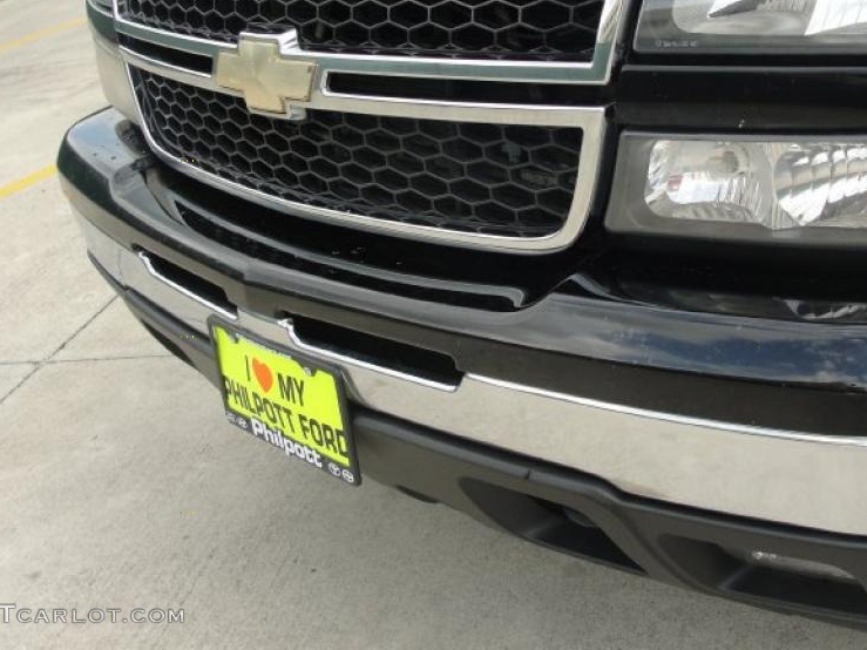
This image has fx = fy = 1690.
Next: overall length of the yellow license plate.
1.0 feet
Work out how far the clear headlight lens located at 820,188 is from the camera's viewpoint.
6.9 feet
